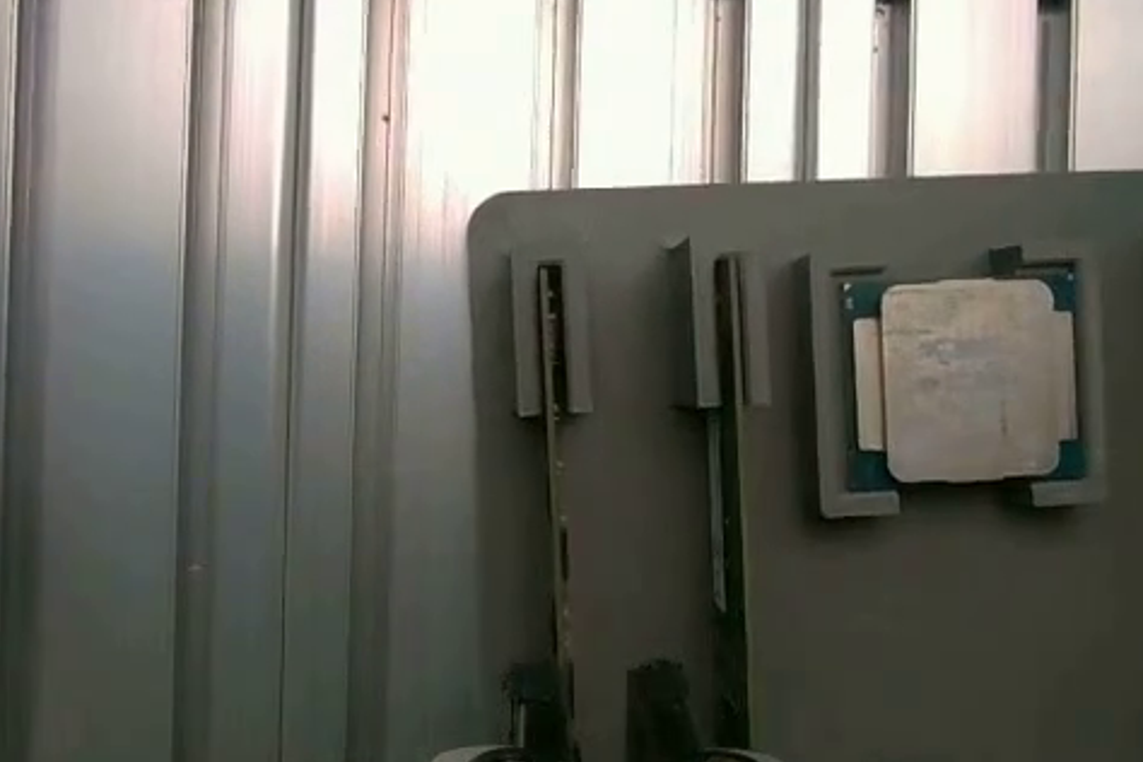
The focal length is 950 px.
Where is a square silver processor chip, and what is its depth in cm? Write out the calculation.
Location: (977, 360)
Edge pixels: (975, 280), (975, 481)
Size in pixels = 481 − 280 = 201 px
True size ≈ 4.3 cm
Depth = focal length × true size / size in pixels = 950 × 4.3 / 201 = 20.3 cm
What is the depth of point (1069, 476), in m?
0.206
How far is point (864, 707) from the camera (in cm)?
21.4
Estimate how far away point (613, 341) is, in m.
0.213
